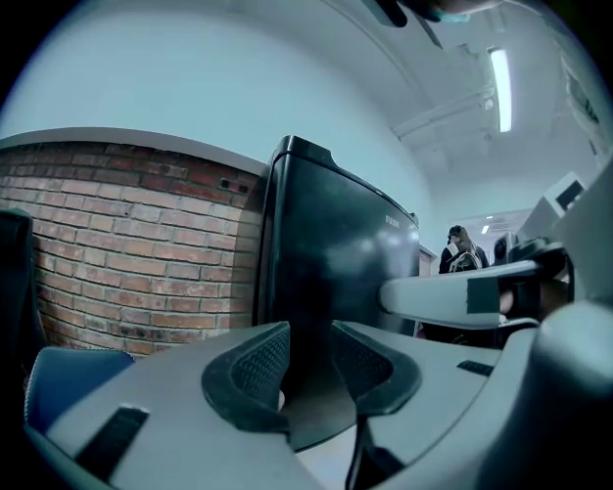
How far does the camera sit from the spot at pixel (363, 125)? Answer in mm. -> 972 millimeters.
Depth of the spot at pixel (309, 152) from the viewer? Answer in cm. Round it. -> 16 centimeters.
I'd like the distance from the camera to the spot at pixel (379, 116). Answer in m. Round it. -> 1.24 meters.
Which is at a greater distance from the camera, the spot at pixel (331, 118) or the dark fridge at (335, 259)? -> The spot at pixel (331, 118).
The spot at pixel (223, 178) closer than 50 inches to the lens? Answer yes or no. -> Yes.
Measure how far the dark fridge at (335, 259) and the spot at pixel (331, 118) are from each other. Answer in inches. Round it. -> 39 inches.
